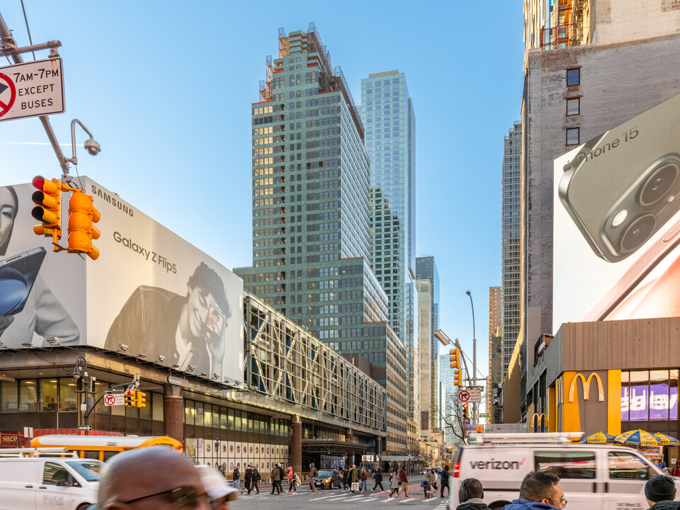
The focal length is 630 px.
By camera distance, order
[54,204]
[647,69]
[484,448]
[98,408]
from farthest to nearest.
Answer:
[647,69] → [98,408] → [484,448] → [54,204]

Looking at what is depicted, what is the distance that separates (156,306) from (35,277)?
8.14 m

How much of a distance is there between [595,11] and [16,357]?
54756mm

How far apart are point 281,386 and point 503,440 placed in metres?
50.2

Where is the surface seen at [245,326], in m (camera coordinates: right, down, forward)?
(-8.31, 6.25, 55.69)

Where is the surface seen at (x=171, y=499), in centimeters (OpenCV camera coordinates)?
(-41, 59, 154)

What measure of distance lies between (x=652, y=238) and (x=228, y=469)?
37.3 m

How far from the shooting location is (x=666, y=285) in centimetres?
3966

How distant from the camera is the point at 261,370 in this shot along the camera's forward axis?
190 feet

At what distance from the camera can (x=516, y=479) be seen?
13.7 metres

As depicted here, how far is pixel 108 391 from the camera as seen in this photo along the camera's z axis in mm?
31426

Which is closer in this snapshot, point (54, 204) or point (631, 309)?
point (54, 204)

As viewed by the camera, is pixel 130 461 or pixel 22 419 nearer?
pixel 130 461

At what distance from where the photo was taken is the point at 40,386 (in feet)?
129

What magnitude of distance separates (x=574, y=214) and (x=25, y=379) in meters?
40.2

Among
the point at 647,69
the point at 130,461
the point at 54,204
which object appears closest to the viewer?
the point at 130,461

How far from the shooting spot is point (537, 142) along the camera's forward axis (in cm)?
5870

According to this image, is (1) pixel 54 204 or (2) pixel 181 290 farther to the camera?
(2) pixel 181 290

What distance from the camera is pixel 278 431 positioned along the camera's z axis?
226ft

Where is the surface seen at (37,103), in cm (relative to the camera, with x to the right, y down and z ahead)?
(-404, -202, 848)

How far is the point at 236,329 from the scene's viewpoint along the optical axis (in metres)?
53.4

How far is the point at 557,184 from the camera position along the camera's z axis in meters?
52.1

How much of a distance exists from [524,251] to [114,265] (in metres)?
47.7
